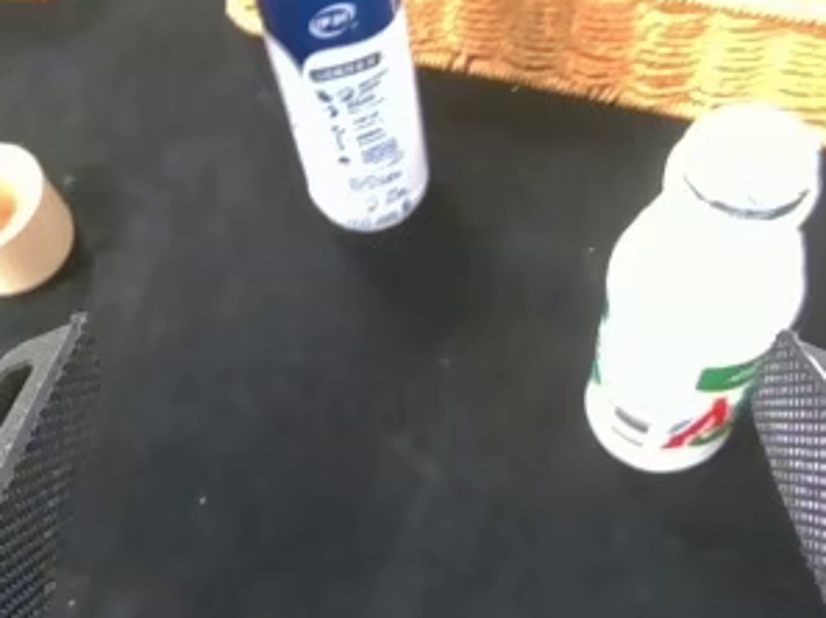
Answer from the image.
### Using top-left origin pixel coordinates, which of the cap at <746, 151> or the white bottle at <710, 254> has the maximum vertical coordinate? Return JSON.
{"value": "the white bottle"}

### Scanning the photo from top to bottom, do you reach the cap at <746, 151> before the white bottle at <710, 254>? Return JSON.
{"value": "yes"}

